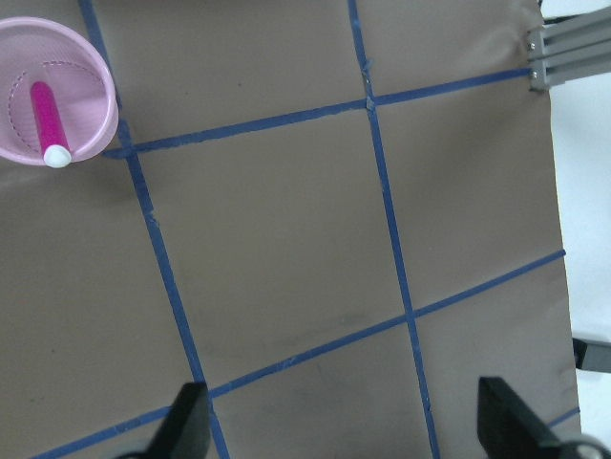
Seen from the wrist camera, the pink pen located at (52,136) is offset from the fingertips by 0.171 m left.
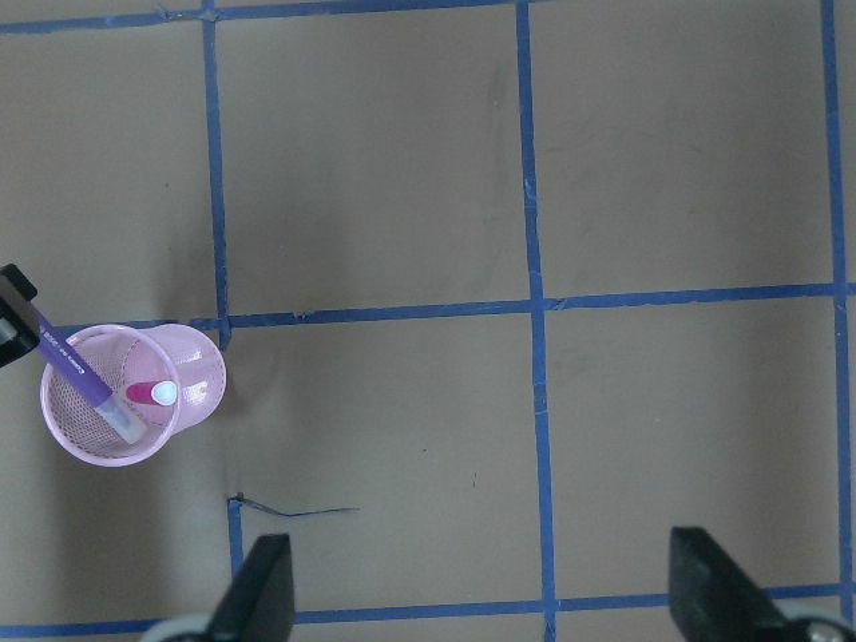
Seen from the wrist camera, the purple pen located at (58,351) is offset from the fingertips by 0.228 m left.
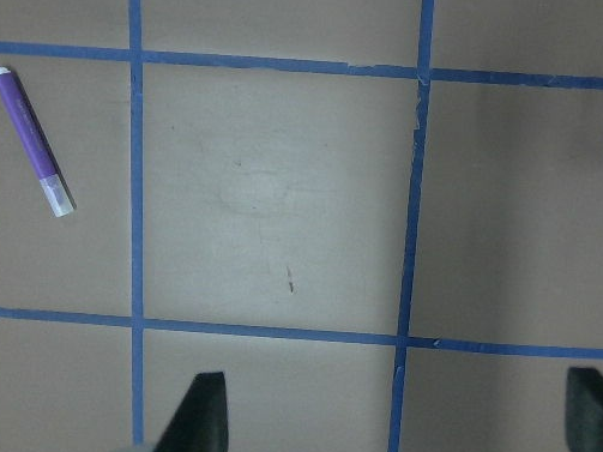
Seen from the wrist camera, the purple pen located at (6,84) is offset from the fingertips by 0.300 m left.
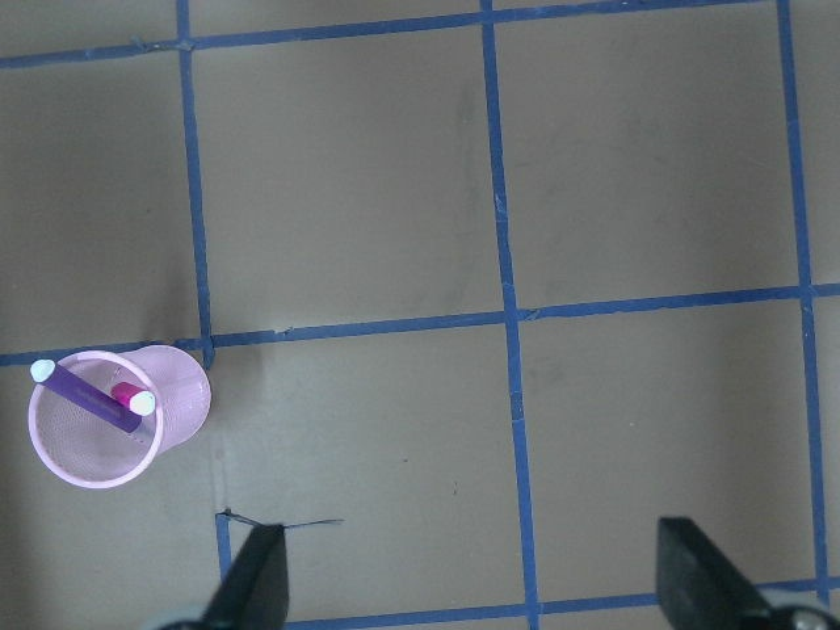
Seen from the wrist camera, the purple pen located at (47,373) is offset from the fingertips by 0.245 m left.
